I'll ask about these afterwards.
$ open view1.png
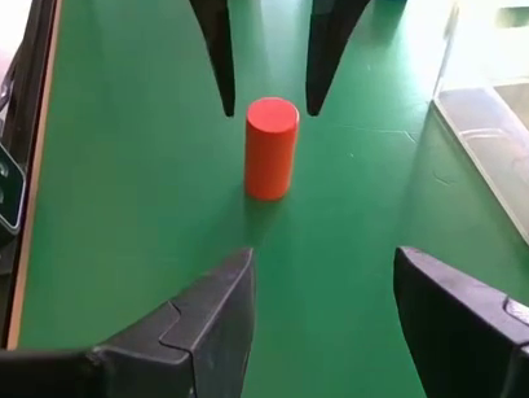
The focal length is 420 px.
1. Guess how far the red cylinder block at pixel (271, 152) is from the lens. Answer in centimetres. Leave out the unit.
23.2
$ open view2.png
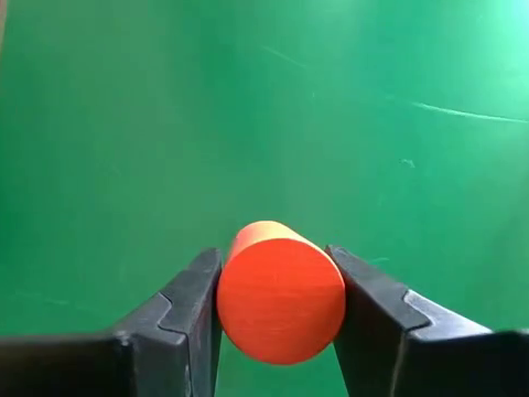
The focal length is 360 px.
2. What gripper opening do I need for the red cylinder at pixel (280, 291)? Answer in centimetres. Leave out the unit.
3.1
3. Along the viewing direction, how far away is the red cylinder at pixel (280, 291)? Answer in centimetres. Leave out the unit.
7.9
